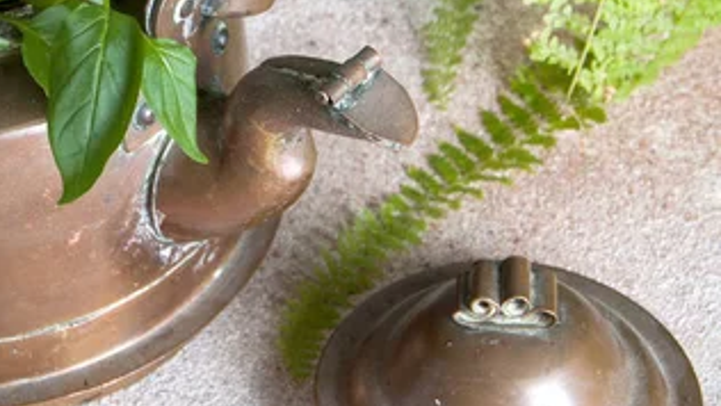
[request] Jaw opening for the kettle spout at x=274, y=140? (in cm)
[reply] 4.4 cm
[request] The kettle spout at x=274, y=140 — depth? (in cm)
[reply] 98.7 cm
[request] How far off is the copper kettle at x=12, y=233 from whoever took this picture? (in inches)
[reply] 38.9 in
